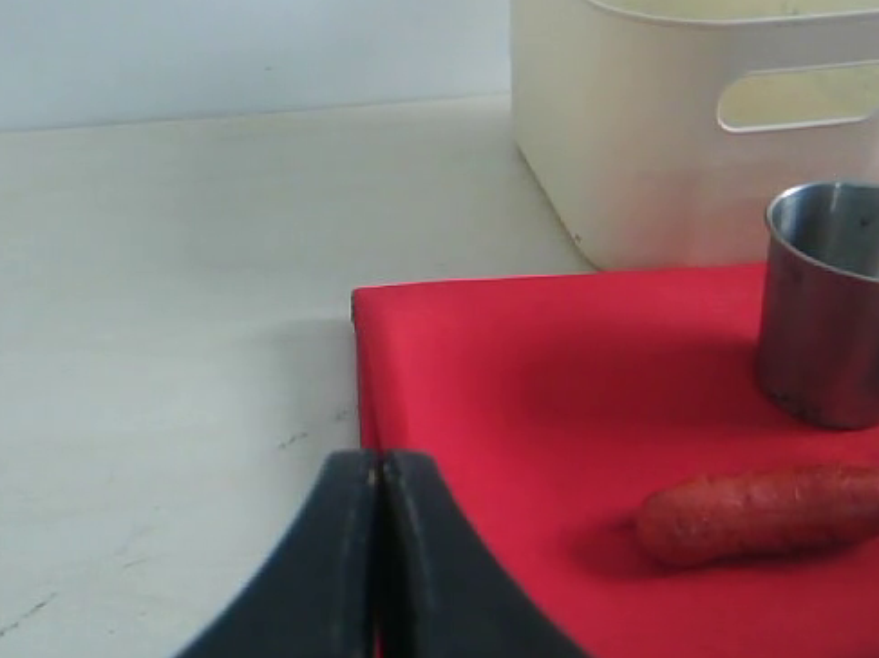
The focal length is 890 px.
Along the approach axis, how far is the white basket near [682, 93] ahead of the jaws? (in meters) 0.323 meters
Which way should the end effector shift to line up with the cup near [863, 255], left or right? right
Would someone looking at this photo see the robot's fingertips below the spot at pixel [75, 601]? no
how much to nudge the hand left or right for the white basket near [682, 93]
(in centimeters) right by 14.2 centimeters
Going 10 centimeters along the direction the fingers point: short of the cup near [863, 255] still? yes
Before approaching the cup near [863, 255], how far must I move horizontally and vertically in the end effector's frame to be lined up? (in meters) right by 0.206 meters / down by 0.053 meters
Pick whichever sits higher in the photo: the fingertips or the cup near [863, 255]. the cup near [863, 255]
